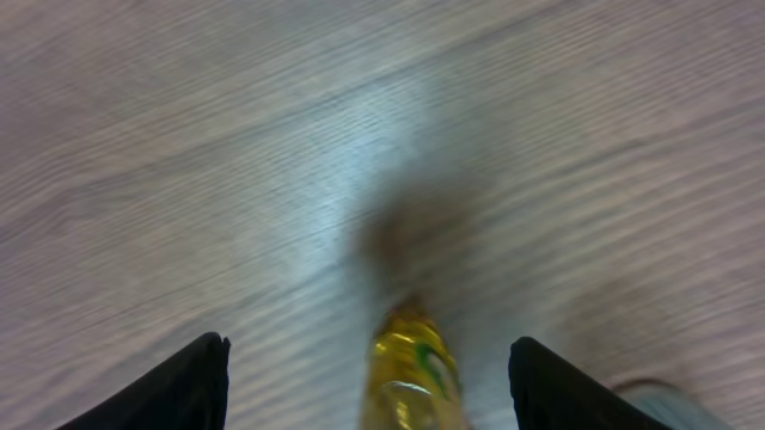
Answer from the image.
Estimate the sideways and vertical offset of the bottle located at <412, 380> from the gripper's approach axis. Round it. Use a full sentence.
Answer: To line the gripper up with the bottle located at <412, 380> in its own frame, it should move 1 inch right and 3 inches down.
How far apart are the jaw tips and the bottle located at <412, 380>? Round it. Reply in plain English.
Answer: Straight-line range from the fingertips to the bottle located at <412, 380>: 4 inches.
